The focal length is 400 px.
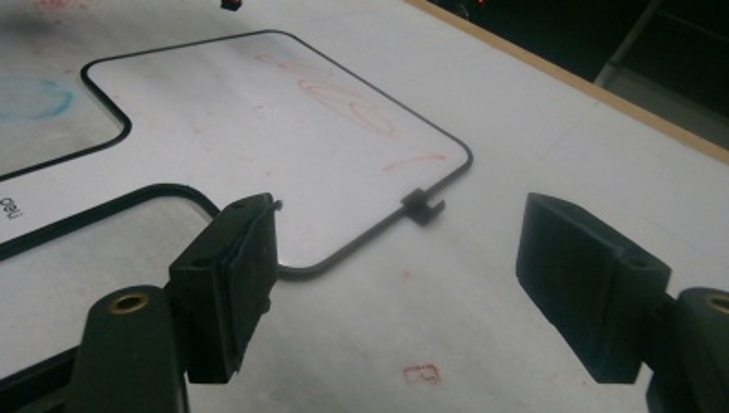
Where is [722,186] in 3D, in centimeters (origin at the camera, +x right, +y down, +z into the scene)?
(28.2, -1.6, 31.1)

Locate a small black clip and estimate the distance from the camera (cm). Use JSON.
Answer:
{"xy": [423, 208], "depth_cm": 21.3}

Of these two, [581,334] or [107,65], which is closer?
[581,334]

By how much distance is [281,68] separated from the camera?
0.290 m

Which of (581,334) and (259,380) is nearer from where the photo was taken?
(581,334)

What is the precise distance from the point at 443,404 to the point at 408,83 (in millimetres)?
247

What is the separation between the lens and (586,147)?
31.0 cm

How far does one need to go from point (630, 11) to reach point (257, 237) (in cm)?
171.7

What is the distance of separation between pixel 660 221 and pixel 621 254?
0.241 m

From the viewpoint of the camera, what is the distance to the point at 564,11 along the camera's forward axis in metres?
1.542

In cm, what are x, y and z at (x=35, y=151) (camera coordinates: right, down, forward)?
(-15.8, -2.7, 19.2)

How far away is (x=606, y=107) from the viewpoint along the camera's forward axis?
0.374 m

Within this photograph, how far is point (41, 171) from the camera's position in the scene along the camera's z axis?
17.8 cm

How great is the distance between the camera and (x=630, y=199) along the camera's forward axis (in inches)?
10.69

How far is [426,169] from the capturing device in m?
0.238

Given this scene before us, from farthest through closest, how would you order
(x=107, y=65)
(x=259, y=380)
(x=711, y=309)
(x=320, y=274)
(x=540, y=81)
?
(x=540, y=81), (x=107, y=65), (x=320, y=274), (x=259, y=380), (x=711, y=309)

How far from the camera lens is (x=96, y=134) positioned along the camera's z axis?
208mm

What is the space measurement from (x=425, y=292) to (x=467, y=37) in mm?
345
